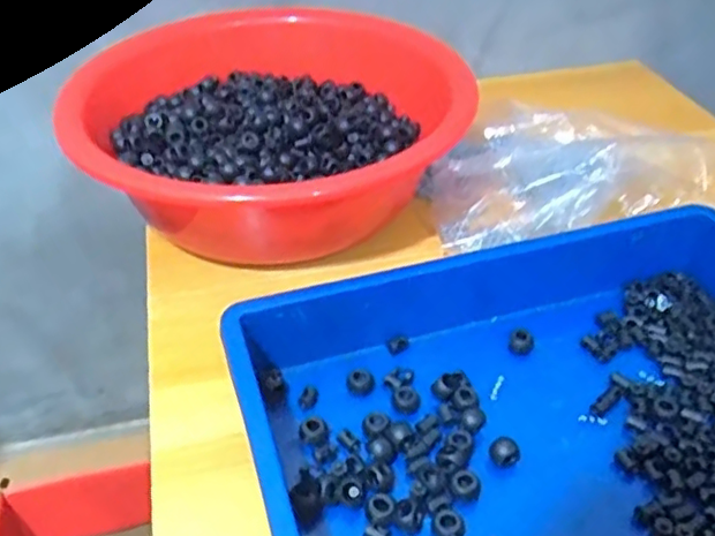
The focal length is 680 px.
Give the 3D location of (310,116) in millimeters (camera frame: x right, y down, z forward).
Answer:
(-41, -133, 603)

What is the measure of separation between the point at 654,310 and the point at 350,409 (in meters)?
0.232

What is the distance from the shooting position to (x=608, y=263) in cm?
51.9

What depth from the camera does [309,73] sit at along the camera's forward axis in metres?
0.699

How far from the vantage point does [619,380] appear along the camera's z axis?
451 mm

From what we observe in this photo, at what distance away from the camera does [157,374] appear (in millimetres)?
471

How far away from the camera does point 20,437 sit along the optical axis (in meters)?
1.023

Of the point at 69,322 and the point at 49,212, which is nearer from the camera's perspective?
the point at 49,212

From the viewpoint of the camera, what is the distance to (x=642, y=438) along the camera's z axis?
41.9 centimetres

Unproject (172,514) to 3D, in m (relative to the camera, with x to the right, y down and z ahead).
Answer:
(-0.106, 0.141, 0.389)

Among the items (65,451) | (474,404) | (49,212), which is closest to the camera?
(474,404)

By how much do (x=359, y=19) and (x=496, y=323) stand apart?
32.1 centimetres

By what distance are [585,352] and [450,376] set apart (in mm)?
103

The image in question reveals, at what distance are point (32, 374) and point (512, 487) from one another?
78.4 cm

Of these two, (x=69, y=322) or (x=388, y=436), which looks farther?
(x=69, y=322)

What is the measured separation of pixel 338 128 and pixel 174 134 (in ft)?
0.457

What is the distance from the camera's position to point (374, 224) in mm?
572

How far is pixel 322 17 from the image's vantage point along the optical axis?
65.5 cm

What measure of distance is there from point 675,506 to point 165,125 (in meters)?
0.466

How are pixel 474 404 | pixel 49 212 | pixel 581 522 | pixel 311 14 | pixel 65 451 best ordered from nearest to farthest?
pixel 581 522
pixel 474 404
pixel 311 14
pixel 49 212
pixel 65 451

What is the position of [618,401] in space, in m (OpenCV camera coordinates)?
(0.167, 0.086, 0.439)

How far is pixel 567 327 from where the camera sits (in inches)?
19.68

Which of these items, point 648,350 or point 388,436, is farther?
point 648,350
